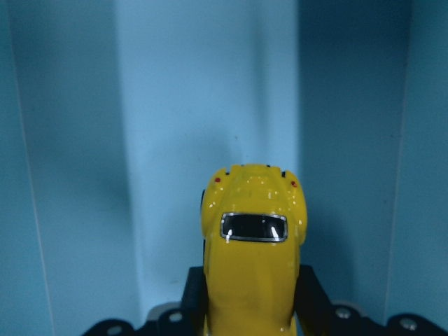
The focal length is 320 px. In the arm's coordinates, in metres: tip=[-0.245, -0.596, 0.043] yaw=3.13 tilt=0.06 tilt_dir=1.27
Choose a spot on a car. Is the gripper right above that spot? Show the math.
Car: pixel (252, 239)
Going straight down, the gripper lands at: (250, 287)
Gap right in the picture: about 0.001 m
Gap up in the picture: about 0.034 m
Picture right, in the arm's axes = (cos(yaw), sin(yaw)) = (cos(3.13), sin(3.13)) = (-1.000, 0.012)
Picture up, in the arm's axes = (-sin(yaw), cos(yaw)) = (-0.012, -1.000)
Move = gap right * picture right + gap up * picture up = 0.001 * (-1.000, 0.012) + 0.034 * (-0.012, -1.000) = (-0.001, -0.034) m
Goal = tip + move = (-0.245, -0.596) + (-0.001, -0.034) = (-0.246, -0.630) m
Length of the move = sqrt((-0.001)^2 + (-0.034)^2) = 0.034 m
Lined up (within 0.02 m)? 0.034 >= 0.02, so no
